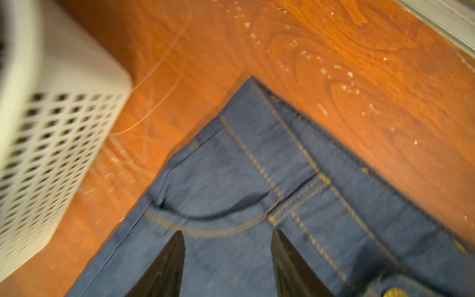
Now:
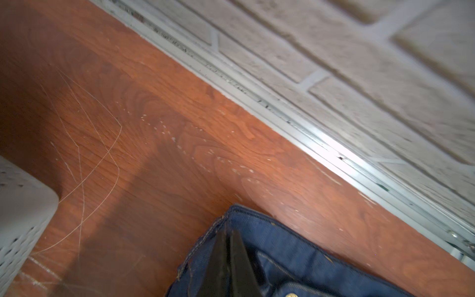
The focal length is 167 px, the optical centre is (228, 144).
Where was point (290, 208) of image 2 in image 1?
[404, 136]
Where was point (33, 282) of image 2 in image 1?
[113, 158]
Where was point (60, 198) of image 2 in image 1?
[133, 86]
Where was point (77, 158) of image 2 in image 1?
[148, 46]
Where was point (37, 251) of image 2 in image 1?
[115, 132]
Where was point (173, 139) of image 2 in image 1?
[247, 25]
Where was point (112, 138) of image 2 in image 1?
[180, 24]
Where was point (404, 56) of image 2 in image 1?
out of view
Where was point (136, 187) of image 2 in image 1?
[200, 82]
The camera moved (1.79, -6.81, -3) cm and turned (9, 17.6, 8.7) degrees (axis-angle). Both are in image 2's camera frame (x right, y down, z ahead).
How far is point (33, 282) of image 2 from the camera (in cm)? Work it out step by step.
Same point in image 1: (113, 158)
Lens distortion: small, but non-square pixels can throw off triangulation
Depth by eye ≈ 17.7 cm
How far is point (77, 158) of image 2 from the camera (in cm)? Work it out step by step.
Same point in image 1: (148, 46)
Lens distortion: small, but non-square pixels can throw off triangulation
Depth by eye ≈ 18.4 cm
